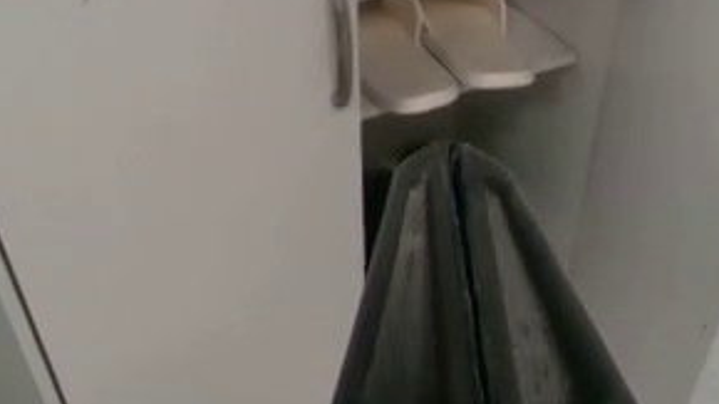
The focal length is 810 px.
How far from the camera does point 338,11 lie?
486 mm

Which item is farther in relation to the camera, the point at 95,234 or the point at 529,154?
the point at 529,154

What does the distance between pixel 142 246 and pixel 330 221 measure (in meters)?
0.134

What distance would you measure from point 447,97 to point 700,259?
8.82 inches

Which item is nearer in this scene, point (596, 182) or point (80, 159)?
point (80, 159)

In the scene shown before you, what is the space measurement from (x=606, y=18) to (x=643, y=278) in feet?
0.705

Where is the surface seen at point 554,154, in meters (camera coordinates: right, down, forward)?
(0.182, -0.043, 0.767)

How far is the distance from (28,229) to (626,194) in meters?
0.452

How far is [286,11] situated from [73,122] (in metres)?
0.134

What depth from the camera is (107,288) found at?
53.8cm

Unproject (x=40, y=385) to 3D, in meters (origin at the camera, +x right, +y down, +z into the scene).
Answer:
(-0.213, 0.123, 0.555)

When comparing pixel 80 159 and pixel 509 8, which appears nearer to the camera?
pixel 80 159

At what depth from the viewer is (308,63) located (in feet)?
1.653

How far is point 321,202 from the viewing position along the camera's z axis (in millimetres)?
577

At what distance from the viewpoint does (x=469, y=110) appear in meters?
0.907

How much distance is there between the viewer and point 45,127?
1.485ft

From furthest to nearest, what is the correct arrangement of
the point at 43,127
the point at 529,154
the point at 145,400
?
the point at 529,154 > the point at 145,400 > the point at 43,127

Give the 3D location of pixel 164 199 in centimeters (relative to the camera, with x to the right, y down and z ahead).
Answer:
(-12.1, -0.1, 51.6)

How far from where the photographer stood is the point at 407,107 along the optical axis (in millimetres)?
620

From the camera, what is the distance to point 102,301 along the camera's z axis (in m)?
0.542

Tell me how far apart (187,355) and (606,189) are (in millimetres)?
370

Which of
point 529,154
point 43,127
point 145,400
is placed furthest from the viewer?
point 529,154

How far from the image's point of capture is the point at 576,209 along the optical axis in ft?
2.475
